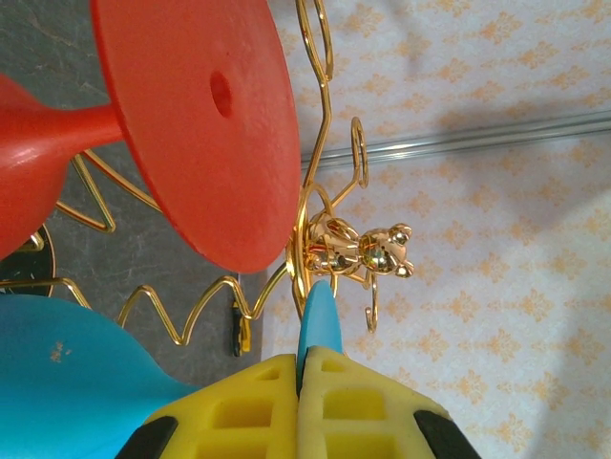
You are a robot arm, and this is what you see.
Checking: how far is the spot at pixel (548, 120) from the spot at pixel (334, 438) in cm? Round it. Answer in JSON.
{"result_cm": 86}
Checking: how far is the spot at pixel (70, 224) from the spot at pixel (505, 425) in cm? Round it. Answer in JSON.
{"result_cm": 73}
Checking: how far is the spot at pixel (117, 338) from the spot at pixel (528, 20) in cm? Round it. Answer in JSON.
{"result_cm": 63}
